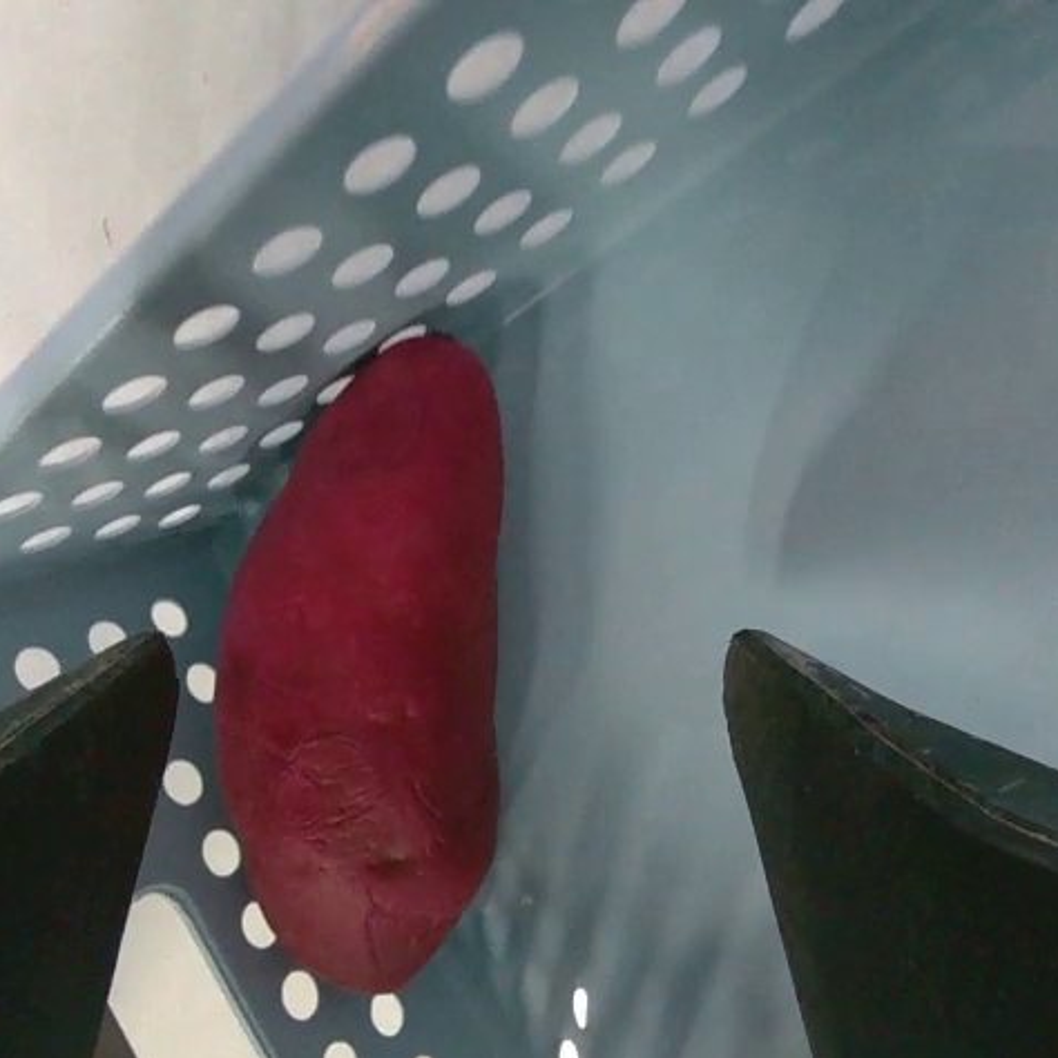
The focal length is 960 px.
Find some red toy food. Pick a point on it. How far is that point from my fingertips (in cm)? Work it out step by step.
Where the fingertips would meet: at (448, 650), depth ≈ 14.9 cm
Red toy food: at (356, 693), depth ≈ 14.7 cm
Forward = object depth − fingertip depth = 14.7 − 14.9 = -0.2 cm
Right of the fingertips ≈ -1.4 cm
Down from the fingertips ≈ 0.6 cm
Straight-line distance = √(forward² + right² + down²) = √((-0.2)² + (-1.4)² + 0.6²) = 1.5 cm
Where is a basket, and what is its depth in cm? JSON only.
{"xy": [907, 273], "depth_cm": 14.3}
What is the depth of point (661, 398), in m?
0.163
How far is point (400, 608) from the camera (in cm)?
14.7
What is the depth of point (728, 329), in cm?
15.6
